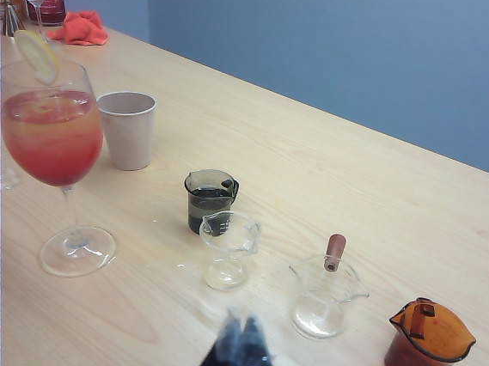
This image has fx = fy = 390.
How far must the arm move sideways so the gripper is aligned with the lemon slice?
left: 201mm
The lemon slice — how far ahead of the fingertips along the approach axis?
268mm
